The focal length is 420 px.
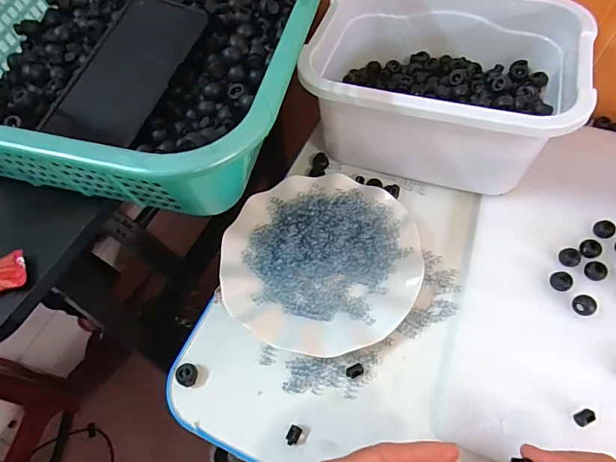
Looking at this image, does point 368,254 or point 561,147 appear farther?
point 561,147

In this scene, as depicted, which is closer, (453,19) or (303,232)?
(303,232)

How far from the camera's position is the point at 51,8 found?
1.330 feet

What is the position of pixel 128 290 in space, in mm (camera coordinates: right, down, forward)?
(-438, 145, 1024)

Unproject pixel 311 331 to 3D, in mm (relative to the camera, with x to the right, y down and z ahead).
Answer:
(3, 87, 365)

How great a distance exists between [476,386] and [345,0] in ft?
1.289

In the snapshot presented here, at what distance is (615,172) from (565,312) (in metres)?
0.184

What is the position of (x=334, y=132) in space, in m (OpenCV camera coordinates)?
(0.028, -0.103, 0.439)

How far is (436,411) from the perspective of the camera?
0.338 meters

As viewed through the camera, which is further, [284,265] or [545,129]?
[284,265]

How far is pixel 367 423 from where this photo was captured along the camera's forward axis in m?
0.337

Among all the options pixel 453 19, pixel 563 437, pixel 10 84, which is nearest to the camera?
pixel 563 437

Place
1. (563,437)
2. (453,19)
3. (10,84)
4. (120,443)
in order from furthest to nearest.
1. (120,443)
2. (453,19)
3. (10,84)
4. (563,437)

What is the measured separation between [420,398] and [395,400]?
0.020m

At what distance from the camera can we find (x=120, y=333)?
102.7 cm

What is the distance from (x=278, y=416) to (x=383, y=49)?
0.420m

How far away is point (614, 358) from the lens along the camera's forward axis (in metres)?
0.347

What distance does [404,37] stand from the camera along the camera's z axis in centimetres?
48.9

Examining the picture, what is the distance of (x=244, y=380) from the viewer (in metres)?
0.357

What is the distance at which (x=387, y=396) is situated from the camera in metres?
0.346

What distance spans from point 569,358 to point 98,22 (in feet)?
1.620

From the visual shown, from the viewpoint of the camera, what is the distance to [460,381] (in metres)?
0.349

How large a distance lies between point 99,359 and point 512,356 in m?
0.956
